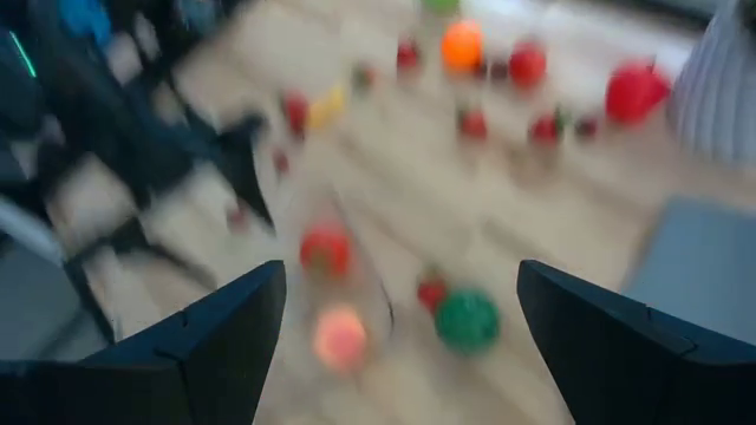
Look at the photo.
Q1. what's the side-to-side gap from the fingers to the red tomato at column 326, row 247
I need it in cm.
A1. left: 6

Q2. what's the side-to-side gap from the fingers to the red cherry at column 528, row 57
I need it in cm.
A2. right: 16

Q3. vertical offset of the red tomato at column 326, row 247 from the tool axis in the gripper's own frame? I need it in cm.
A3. down: 12

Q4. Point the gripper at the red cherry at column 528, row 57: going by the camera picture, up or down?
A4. up

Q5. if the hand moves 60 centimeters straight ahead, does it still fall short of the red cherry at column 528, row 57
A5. No.

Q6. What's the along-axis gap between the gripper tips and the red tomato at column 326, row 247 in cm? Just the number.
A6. 27

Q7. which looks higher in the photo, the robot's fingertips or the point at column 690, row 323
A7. The robot's fingertips.

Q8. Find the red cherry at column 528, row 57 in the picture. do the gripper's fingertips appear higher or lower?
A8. Lower.

